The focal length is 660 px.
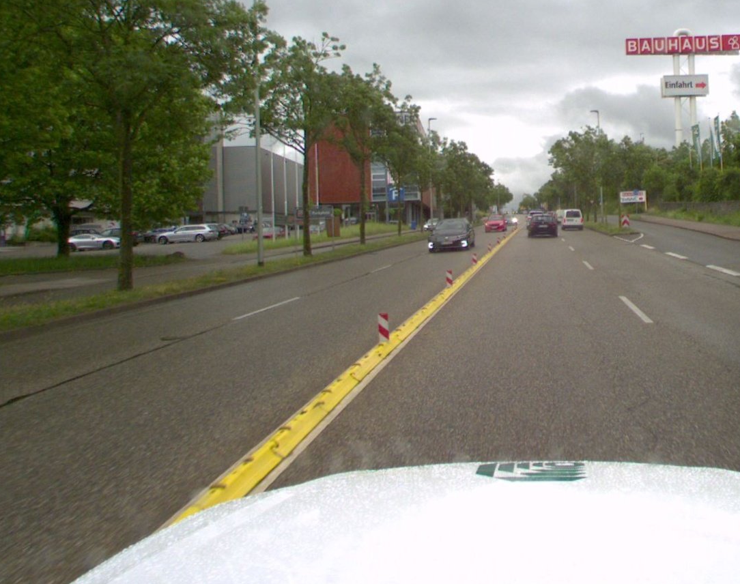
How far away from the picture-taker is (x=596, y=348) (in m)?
7.14

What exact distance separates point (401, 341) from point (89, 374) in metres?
3.36

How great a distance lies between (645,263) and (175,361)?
14474mm

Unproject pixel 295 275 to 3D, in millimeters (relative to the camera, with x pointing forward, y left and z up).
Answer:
(21779, 2057, 547)

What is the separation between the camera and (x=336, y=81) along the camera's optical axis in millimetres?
29488

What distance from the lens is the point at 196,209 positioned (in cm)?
3260

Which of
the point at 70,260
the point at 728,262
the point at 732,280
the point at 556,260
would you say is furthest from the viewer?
the point at 70,260

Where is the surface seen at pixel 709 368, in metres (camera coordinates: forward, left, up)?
(6.04, -3.32, -0.77)

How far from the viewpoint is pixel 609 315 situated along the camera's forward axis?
9427 millimetres

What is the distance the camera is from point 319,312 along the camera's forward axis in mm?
11845

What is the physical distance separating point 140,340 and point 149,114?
8183 mm

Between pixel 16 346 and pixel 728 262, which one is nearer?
pixel 16 346

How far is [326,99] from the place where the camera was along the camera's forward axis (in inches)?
1141

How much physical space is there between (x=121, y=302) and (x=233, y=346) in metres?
6.94

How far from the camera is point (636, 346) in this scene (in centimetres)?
719

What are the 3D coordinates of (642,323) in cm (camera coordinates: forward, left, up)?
(859, -374, -46)

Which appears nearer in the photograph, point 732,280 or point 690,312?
point 690,312

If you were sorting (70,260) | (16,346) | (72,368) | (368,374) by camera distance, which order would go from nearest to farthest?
(368,374) < (72,368) < (16,346) < (70,260)

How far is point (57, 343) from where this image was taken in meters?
11.2

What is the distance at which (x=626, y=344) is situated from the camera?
288 inches

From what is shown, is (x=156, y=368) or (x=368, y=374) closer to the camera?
(x=368, y=374)

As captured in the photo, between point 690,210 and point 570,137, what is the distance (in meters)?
13.3

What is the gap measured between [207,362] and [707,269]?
13247 mm
